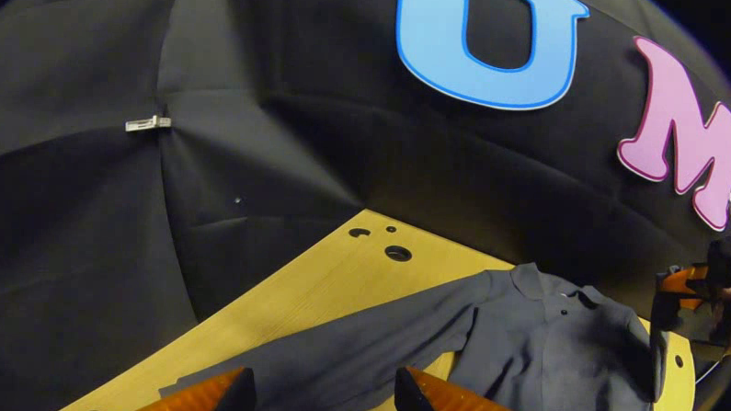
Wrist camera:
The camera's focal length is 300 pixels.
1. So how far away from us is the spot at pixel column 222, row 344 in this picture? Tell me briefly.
Maybe 0.292 metres.
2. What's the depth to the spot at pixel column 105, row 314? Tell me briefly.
Depth: 0.426 metres.
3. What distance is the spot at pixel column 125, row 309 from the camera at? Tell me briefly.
Approximately 0.472 metres.
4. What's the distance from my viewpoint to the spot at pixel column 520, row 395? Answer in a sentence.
I'd estimate 0.255 metres.
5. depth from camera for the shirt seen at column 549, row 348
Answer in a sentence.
That's 0.351 metres.
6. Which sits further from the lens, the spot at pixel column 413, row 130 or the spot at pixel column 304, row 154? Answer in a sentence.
The more distant is the spot at pixel column 304, row 154.
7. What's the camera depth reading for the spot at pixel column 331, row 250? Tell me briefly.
0.533 metres from the camera.
